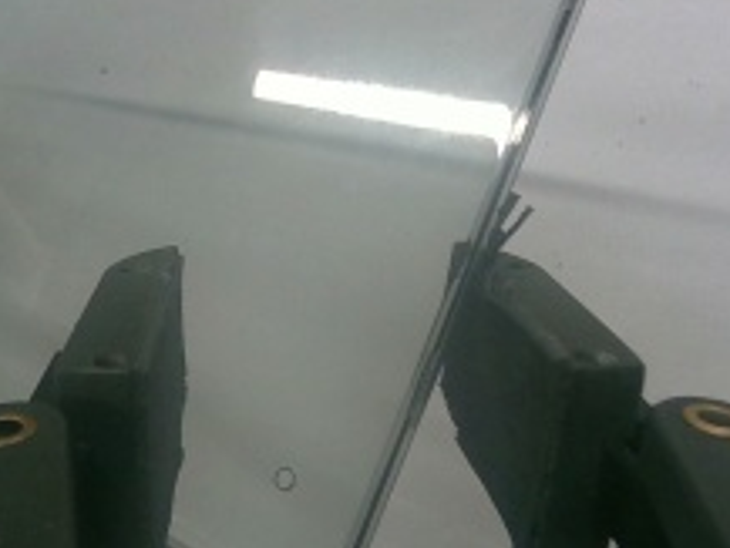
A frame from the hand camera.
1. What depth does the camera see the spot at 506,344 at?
Approximately 83 mm.
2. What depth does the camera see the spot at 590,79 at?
Approximately 179 mm.
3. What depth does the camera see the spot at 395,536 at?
Approximately 132 mm.
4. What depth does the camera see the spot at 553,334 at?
Approximately 78 mm.
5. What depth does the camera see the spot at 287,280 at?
Approximately 170 mm.
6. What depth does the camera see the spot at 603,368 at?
Approximately 73 mm.
